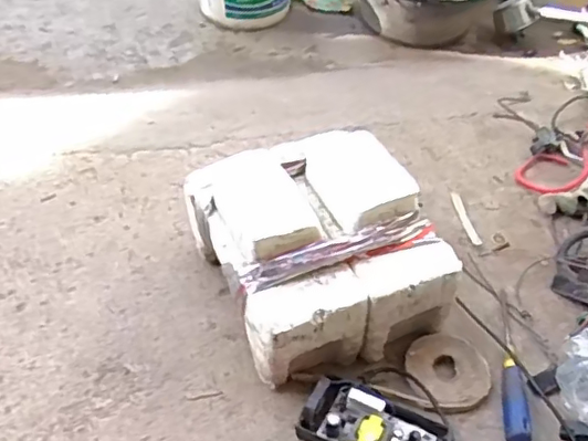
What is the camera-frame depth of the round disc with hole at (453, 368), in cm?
86.7
